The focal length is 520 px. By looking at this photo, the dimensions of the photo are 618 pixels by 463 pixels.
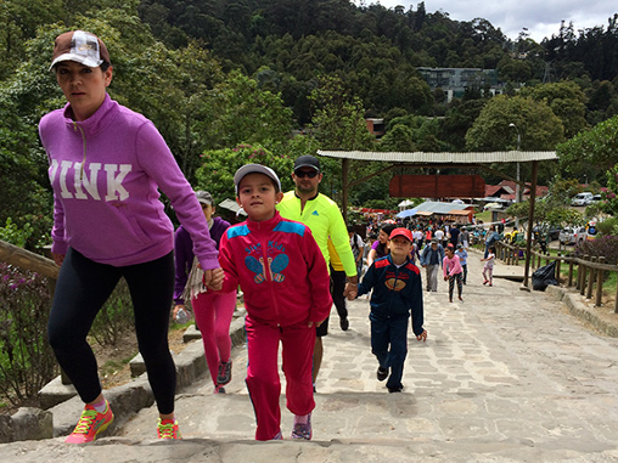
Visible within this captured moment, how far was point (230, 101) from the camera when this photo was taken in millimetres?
25781

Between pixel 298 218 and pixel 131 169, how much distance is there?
1.81 meters

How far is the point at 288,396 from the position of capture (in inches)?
109

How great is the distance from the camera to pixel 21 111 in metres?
13.1

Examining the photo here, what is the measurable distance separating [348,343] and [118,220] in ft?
16.1

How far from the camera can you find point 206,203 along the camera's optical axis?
4248mm

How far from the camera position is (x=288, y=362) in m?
2.78

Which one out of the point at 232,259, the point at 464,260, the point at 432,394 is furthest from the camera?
the point at 464,260

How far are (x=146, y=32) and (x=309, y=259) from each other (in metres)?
23.6

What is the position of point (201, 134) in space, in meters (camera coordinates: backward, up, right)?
(-23.23, 4.32, -4.77)

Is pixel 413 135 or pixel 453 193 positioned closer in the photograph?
pixel 453 193

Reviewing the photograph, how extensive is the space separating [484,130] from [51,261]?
55122 mm

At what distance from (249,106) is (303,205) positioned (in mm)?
23401

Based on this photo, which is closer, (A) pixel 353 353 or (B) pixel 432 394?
(B) pixel 432 394

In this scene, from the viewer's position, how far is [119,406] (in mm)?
3335

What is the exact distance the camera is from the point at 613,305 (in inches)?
378

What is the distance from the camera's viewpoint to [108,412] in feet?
8.38

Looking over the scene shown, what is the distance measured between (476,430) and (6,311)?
12.1ft

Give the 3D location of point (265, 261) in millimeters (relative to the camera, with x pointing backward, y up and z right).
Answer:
(-2693, -157, -222)

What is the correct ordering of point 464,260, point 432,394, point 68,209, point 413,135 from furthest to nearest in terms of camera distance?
1. point 413,135
2. point 464,260
3. point 432,394
4. point 68,209

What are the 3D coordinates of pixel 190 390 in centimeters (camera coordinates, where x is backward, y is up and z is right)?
(-432, -132, -98)

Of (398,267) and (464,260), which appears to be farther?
(464,260)

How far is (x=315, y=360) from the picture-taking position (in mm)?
3953
